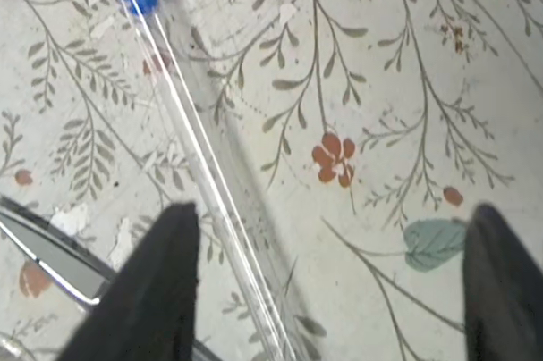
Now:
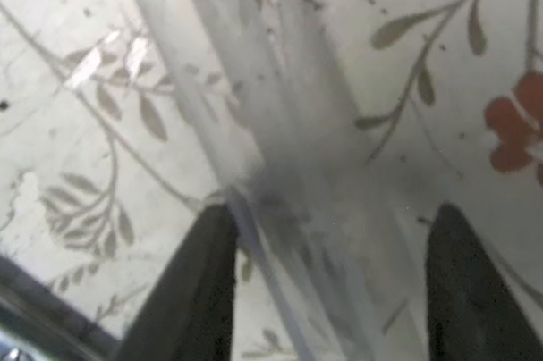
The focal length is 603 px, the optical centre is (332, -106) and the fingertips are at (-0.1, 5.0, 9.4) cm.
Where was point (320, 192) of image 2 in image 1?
[249, 207]
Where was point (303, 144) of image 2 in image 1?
[240, 184]
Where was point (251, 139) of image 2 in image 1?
[220, 185]
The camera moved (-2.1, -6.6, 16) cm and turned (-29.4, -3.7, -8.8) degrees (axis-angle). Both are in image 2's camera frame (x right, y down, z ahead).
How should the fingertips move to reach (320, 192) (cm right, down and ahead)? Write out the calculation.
In image 1: (249, 207)
Lens distortion: small
With the camera's turn undone = (249, 207) rotated by (29.4, 3.7, 8.8) degrees = (277, -138)
Shift in y = -138 - 192 = -330 px
Pixels from centre = -138 - (-106) = -32 px
Depth = (focal length * move down - pixels from centre * move ahead) / shift = (603 * (-6.6) - (-32) * 16) / (-330) = (-3979.8 - (-512)) / (-330) = -3467.8 / (-330) = 10.5 cm
Right of the camera: about -0.2 cm
Down from the camera: about 4.9 cm
From the fingertips = (right, down, depth) - fingertips = (-0.2, 4.9, 10.5) - (-0.1, 5.0, 9.4) = (-0.1, -0.1, 1.1) cm
Between the fingers? maybe
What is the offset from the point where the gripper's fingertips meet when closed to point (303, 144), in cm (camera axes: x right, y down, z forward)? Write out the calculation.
In image 1: (240, 184)
Lens distortion: small
With the camera's turn undone = (240, 184) rotated by (29.4, 3.7, 8.8) degrees = (271, -158)
Shift in y = -158 - 144 = -302 px
Pixels from centre = -158 - (-106) = -52 px
Depth = (focal length * move down - pixels from centre * move ahead) / shift = (603 * (-6.6) - (-52) * 16) / (-302) = (-3979.8 - (-832)) / (-302) = -3147.8 / (-302) = 10.4 cm
Right of the camera: about -0.5 cm
Down from the camera: about 4.1 cm
From the fingertips = (right, down, depth) - fingertips = (-0.5, 4.1, 10.4) - (-0.1, 5.0, 9.4) = (-0.4, -0.9, 1.0) cm
Between the fingers? maybe
